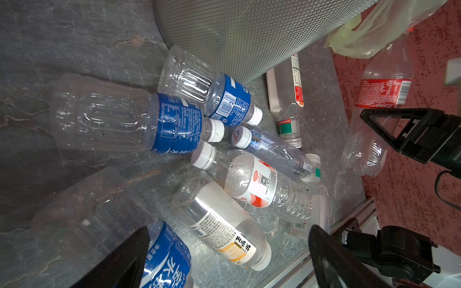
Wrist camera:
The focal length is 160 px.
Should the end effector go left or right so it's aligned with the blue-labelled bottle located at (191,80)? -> Left
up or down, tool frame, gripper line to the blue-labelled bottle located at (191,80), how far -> Up by 6.4cm
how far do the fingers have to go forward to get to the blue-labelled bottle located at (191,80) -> 14.0cm
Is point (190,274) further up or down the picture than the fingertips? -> Down
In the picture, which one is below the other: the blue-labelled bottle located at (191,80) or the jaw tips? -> The jaw tips
